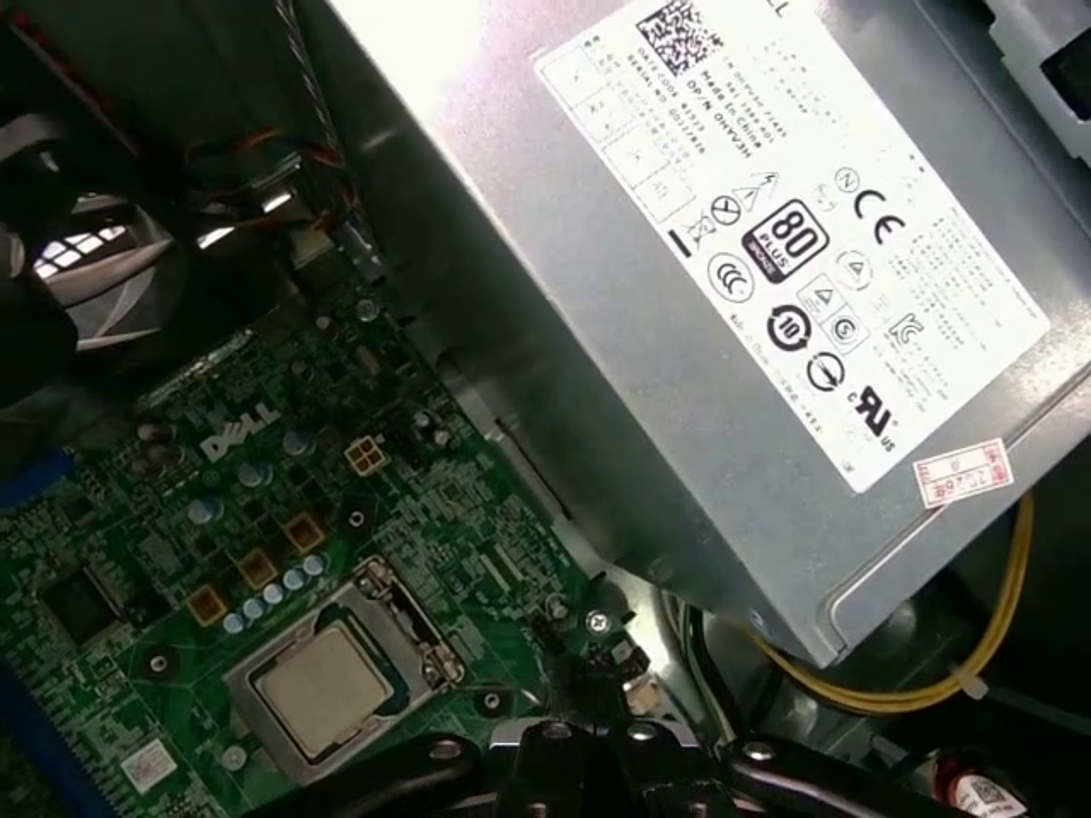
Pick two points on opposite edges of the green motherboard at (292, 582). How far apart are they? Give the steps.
True size ≈ 16.1 cm
Endpoints: (66, 742), (489, 445)
Size in the image = sqrt((489 - 66)^2 + (742 - 445)^2) = 517 px
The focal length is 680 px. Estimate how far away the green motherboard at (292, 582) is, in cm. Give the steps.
Depth = focal length * true size / size in the image = 680 * 16.1 / 517 = 21.2 cm
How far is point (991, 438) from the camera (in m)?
0.101
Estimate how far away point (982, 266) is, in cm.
10.4
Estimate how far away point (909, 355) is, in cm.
10.1
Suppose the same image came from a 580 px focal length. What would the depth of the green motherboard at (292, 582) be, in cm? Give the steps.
Depth = focal length * true size / size in the image = 580 * 16.1 / 517 = 18.1 cm
